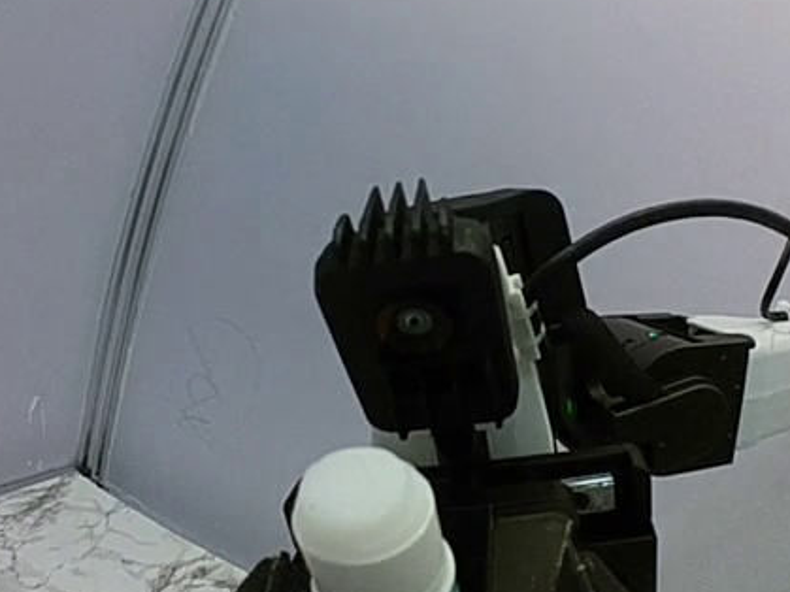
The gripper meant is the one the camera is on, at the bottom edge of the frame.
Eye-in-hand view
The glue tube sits three centimetres from the gripper's fingertips.
